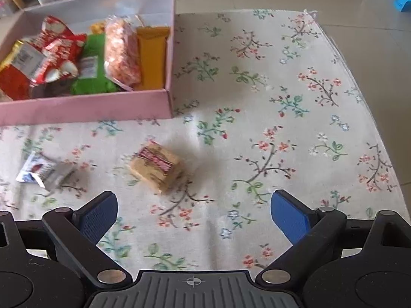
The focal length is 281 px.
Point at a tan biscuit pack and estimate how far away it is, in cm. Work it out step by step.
Position in the image: (157, 171)
Edges: (138, 152), (175, 180)
Apparent size = sqrt((175 - 138)**2 + (180 - 152)**2) = 46 px
Physical size ~ 4.3 cm
Distance from the camera = focal length * physical size / apparent size = 281 * 4.3 / 46 = 26.3 cm
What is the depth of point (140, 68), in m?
0.295
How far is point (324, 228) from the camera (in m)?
0.074
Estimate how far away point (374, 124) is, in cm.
26.9
